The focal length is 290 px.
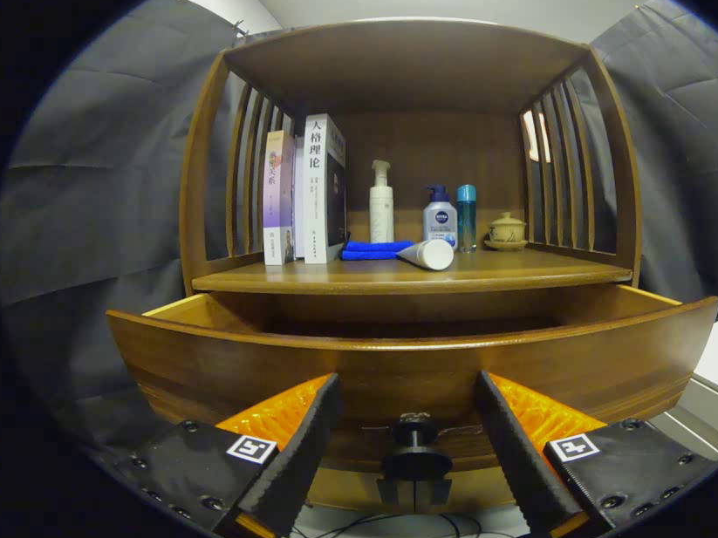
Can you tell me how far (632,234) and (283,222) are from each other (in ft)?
1.55

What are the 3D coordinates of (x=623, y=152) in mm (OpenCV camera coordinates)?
(302, -164, 198)

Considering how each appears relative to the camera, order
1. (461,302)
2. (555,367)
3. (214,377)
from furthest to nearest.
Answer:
(461,302)
(214,377)
(555,367)

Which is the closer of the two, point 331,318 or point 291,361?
point 291,361

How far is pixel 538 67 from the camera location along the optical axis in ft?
0.90

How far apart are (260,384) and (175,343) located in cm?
7.3

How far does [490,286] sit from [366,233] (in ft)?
1.25

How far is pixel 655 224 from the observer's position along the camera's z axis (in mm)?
554

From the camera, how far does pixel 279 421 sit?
0.326 ft

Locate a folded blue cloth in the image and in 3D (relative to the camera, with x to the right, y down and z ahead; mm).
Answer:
(375, 248), at (25, -37, 443)

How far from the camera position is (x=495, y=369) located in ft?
0.43

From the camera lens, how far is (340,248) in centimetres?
49.8

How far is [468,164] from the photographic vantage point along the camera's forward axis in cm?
54.8

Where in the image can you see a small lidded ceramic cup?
[507,231]

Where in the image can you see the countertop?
(546,270)

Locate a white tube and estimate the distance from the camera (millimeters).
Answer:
(429,255), 314 millimeters

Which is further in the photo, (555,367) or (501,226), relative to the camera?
(501,226)

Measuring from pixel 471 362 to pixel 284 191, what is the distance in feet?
1.26

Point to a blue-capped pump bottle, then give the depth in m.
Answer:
(439, 218), 0.474 m

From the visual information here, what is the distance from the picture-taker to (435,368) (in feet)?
0.45

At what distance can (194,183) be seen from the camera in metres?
0.29

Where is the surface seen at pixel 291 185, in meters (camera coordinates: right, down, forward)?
(-0.113, -0.152, 0.436)

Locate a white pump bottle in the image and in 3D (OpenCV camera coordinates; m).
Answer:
(381, 213), at (0.037, -0.111, 0.488)
